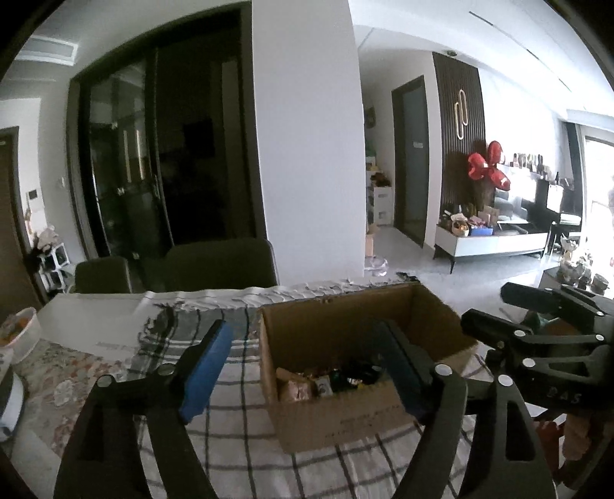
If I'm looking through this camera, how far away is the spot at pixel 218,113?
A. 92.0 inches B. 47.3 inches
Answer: B
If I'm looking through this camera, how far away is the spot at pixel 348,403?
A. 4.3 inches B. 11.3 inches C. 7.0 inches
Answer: C
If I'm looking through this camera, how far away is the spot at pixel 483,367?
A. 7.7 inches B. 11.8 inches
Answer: B
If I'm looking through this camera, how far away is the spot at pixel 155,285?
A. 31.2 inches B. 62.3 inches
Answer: B
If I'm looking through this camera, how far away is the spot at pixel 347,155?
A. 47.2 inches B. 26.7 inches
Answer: A
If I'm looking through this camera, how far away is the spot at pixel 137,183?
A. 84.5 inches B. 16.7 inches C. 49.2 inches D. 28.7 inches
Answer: C
